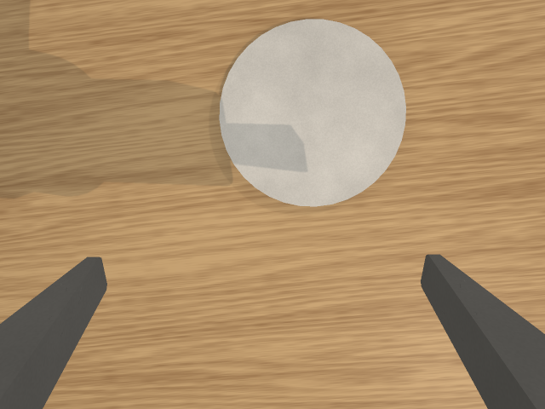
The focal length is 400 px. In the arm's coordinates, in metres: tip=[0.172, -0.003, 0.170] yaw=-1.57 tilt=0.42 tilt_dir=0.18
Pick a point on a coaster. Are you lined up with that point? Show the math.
Coaster: pixel (312, 112)
Going straight down, the gripper lands at: (277, 237)
Offset right in the image ≈ 0.019 m
Offset up in the image ≈ 0.068 m
Image right, in the arm's axes = (cos(yaw), sin(yaw)) = (cos(-1.57), sin(-1.57)) = (0.001, -1.000)
Image up, in the arm's axes = (-sin(yaw), cos(yaw)) = (1.000, 0.001)
Move = offset right · image right + offset up · image up = 0.019 · (0.001, -1.000) + 0.068 · (1.000, 0.001) = (0.068, -0.019) m
Target = tip + move = (0.172, -0.003) + (0.068, -0.019) = (0.240, -0.022) m
Length of the move = √(0.068² + (-0.019)²) = 0.071 m
Lined up (within 0.02 m)? 0.071 ≥ 0.02, so no
